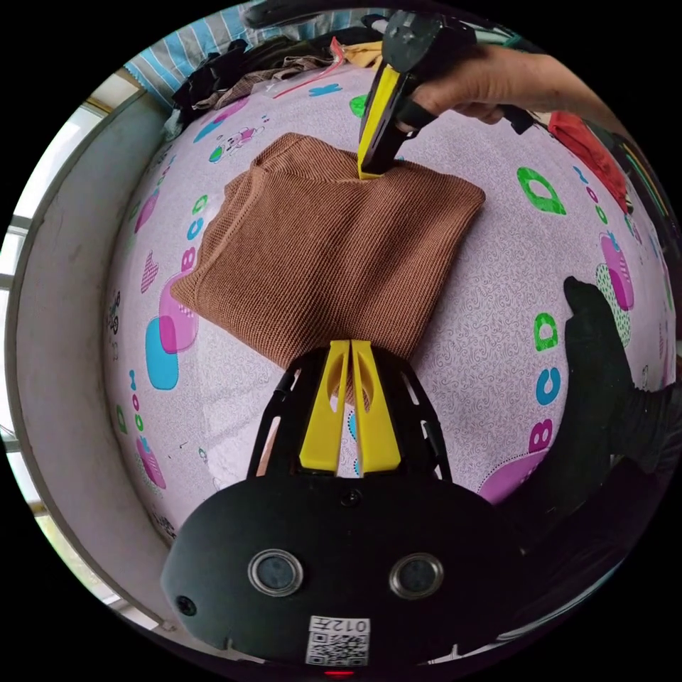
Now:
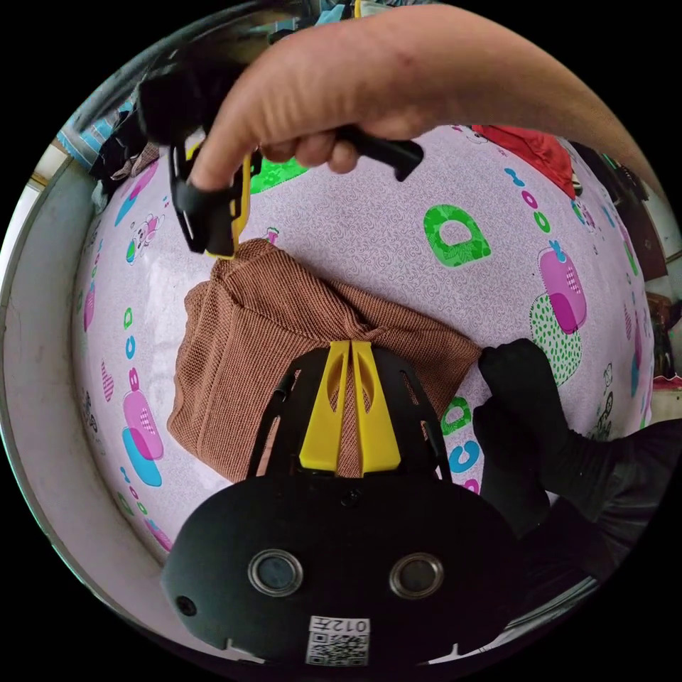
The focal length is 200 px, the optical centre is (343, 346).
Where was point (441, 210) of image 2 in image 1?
[528, 171]
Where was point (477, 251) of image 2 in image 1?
[556, 208]
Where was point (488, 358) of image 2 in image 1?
[574, 284]
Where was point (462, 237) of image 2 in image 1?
[545, 194]
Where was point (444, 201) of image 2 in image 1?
[530, 167]
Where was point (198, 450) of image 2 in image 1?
[266, 301]
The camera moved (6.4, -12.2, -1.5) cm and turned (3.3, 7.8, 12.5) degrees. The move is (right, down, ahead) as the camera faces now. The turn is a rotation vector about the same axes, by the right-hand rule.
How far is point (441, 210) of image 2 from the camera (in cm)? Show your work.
Same point in image 1: (528, 171)
Lens distortion: too large to triangulate
Estimated depth ~ 19.4 cm
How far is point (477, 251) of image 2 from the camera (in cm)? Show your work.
Same point in image 1: (556, 208)
Lens distortion: too large to triangulate
Estimated depth ~ 19.0 cm
